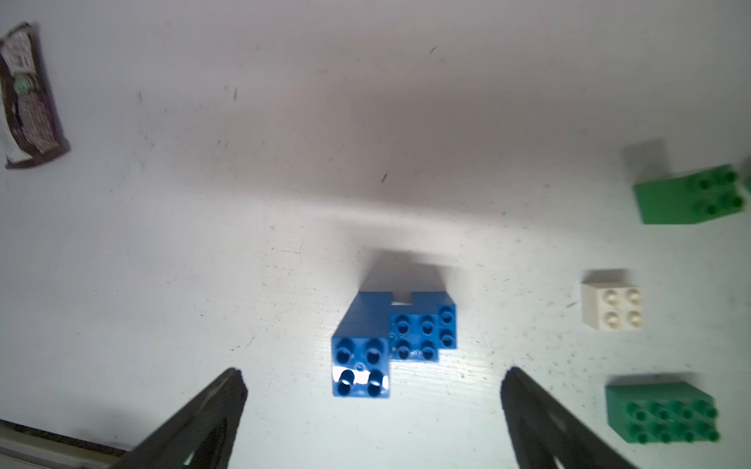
**Approach-axis distance from fingertips to the green brick seen at column 653, row 412, please. Use inches. Answer in a sentence.**
The approach depth from the fingertips to the green brick seen at column 653, row 412 is about 2.4 inches.

**From the jaws, how far left or right is the green brick seen at column 653, row 412 in inches? Answer in a sentence.**
With respect to the gripper tips, the lateral displacement of the green brick seen at column 653, row 412 is 8.3 inches right.

**As the gripper's camera sees it, which way, up or down, to aim at the green brick seen at column 653, row 412? Answer in a sentence.**
To be aimed dead at the green brick seen at column 653, row 412, I should move in my camera view down.

